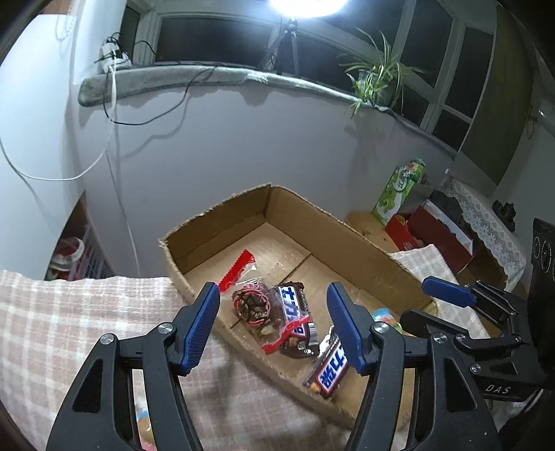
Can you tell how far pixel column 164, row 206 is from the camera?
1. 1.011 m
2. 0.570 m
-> 2
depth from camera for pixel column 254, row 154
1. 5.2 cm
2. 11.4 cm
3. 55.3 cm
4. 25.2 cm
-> 3
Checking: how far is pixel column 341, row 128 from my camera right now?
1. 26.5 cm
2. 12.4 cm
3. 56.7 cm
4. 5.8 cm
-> 3
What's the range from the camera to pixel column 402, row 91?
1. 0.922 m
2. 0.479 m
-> 2
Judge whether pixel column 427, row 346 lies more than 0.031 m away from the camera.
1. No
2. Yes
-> 2
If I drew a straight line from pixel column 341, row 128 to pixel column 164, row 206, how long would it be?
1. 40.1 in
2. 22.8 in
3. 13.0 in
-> 2
